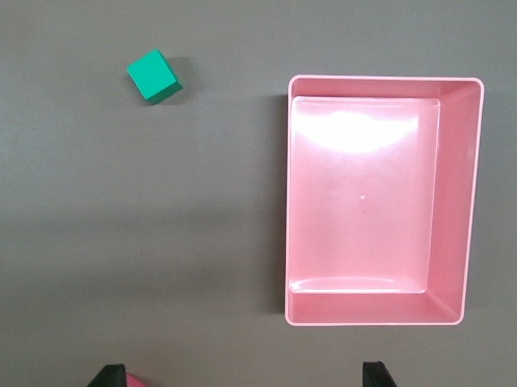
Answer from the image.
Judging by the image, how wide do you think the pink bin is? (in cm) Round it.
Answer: 26
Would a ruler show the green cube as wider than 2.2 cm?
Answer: yes
